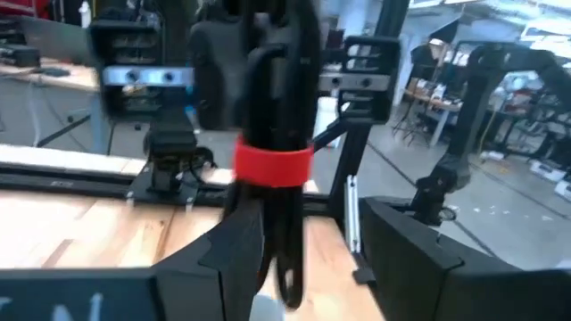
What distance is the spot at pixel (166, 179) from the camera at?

0.56 m

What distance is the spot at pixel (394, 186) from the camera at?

3.17 m

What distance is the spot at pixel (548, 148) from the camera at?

4.14 m

